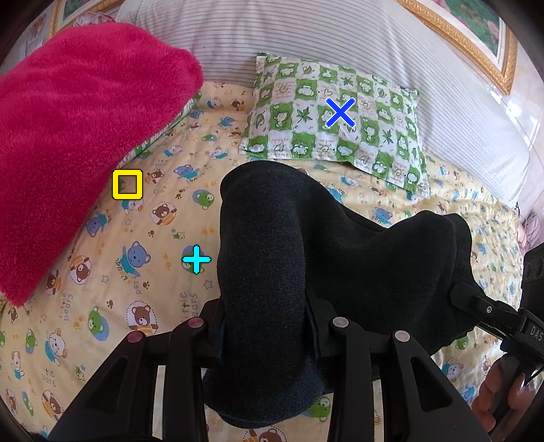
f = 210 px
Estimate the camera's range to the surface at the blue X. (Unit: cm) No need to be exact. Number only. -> 28
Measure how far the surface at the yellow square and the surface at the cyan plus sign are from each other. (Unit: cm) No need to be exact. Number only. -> 16
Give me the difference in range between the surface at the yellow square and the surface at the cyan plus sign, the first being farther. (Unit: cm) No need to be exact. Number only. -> 5
